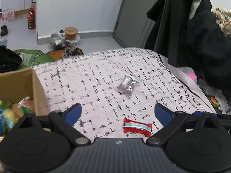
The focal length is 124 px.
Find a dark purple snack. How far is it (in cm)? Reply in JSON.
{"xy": [128, 85], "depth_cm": 31.2}
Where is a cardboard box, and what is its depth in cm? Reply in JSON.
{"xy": [36, 87], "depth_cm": 18.2}
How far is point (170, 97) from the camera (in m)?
0.348
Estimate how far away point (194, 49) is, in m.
0.380
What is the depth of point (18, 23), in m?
1.252
